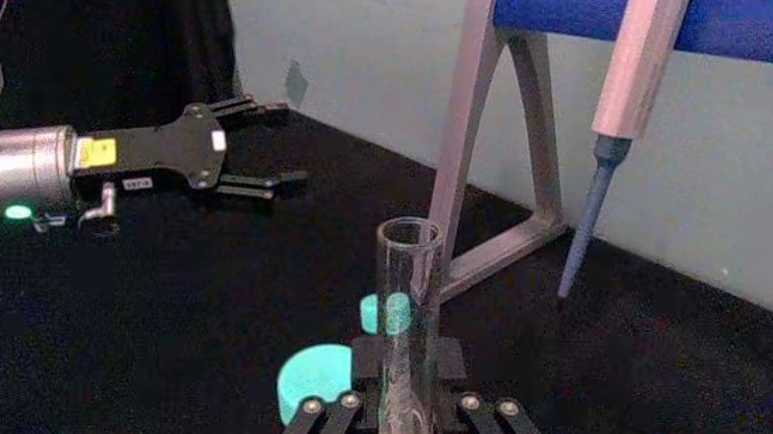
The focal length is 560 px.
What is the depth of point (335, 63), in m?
0.76
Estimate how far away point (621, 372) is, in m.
0.35
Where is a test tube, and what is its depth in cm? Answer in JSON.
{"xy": [419, 332], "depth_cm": 13.8}
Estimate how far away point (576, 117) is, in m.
0.49
